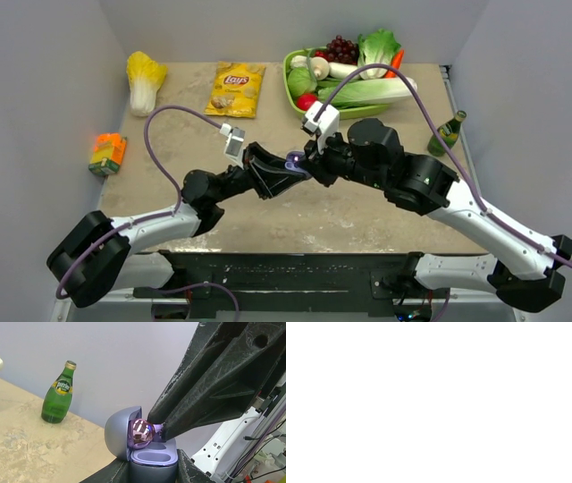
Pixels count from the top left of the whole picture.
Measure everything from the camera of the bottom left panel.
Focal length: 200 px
depth reading for the glossy purple earbud at (x=141, y=432) - 11.8 cm
longest extent of the green bottle at (x=60, y=392) - 19.0 cm
the green bottle at (x=60, y=392) range from camera - 55.6 cm
